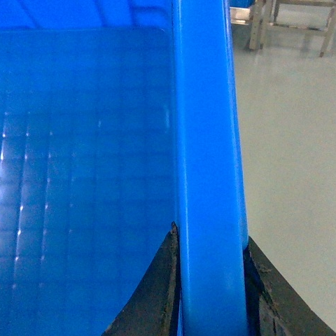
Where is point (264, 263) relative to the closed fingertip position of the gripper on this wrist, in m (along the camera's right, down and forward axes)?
(0.015, 0.001, -0.025)

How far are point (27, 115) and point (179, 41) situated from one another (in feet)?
0.691

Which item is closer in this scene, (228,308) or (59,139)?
(228,308)

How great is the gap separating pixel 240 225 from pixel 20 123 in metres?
0.238

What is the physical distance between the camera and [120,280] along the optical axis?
215mm

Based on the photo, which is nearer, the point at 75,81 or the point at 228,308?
the point at 228,308

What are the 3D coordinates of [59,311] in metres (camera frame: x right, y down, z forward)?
(-0.082, 0.109, 0.211)

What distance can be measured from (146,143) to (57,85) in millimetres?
97

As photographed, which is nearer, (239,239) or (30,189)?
(239,239)

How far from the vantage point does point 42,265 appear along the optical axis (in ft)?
0.725

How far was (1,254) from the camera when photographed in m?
0.225

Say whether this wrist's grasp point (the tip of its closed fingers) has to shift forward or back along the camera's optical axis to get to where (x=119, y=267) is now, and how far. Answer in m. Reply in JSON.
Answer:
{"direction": "forward", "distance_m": 0.117}

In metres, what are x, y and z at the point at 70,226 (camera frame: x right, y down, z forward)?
(-0.078, 0.048, 0.227)

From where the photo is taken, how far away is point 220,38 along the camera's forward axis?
0.085 meters

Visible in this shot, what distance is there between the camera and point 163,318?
61 mm

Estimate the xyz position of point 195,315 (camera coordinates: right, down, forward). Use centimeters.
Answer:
(0.7, 3.7, 6.9)

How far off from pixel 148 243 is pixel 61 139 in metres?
0.117

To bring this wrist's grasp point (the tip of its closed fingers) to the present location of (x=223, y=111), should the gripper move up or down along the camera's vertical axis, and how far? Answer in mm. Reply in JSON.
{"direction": "up", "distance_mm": 41}

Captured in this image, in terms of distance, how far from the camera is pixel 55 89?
0.254m

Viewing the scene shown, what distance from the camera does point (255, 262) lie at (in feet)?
0.246

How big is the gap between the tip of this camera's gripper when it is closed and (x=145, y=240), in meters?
0.128

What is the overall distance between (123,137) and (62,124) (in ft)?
0.182

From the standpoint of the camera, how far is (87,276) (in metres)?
0.217

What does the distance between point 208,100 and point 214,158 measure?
1.7 centimetres

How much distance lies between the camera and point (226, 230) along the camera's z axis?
7.4 cm
